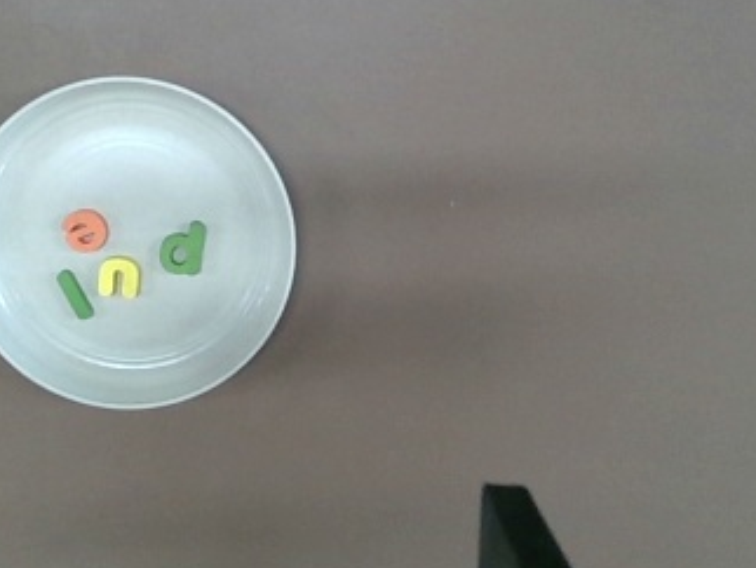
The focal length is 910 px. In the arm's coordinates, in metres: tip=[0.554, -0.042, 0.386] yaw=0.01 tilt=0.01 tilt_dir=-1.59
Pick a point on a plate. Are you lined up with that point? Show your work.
Plate: pixel (125, 221)
Going straight down, the gripper lands at: (256, 192)
Error right in the image ≈ -0.078 m
Error up in the image ≈ -0.017 m
Image right, in the arm's axes = (cos(yaw), sin(yaw)) = (cos(0.01), sin(0.01)) = (1.000, 0.010)
Image up, in the arm's axes = (-sin(yaw), cos(yaw)) = (-0.010, 1.000)
Move = error right × image right + error up × image up = -0.078 × (1.000, 0.010) + (-0.017) × (-0.010, 1.000) = (-0.078, -0.018) m
Target = tip + move = (0.554, -0.042) + (-0.078, -0.018) = (0.476, -0.060) m
Length of the move = √((-0.078)² + (-0.018)²) = 0.080 m
Lined up (within 0.02 m)? 0.080 ≥ 0.02, so no
